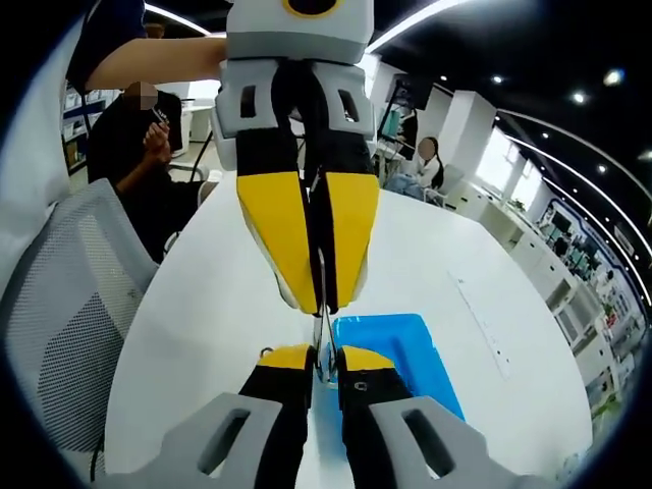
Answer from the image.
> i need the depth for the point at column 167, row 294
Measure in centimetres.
22 centimetres
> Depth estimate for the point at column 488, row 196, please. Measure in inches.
98 inches
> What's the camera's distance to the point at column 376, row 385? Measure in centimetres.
7 centimetres
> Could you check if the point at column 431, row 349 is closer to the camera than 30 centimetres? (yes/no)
Yes
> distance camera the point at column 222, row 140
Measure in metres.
0.07 metres
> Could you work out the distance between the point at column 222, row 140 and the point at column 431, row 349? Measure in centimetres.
27 centimetres
